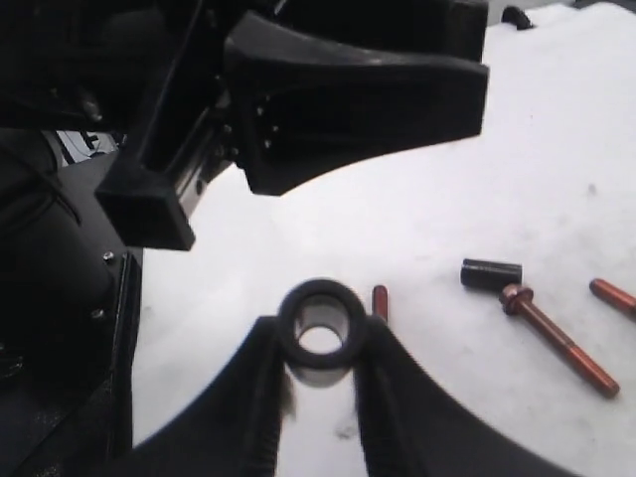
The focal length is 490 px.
I want to know how far pixel column 192, row 452 is from the camera. -> Approx. 0.065 meters.
Pixel column 172, row 132 is it farther from camera than pixel column 560, row 210? (Y/N) -> N.
Is pixel column 563, row 242 nearer to the point the photo was taken from than pixel column 222, row 83? (Y/N) -> N.
Please tell me the depth of pixel column 512, row 455 as seen from the camera. -> Approx. 0.064 meters.
What distance separates pixel column 560, row 210 from pixel column 172, row 132? -> Approx. 0.304 meters.
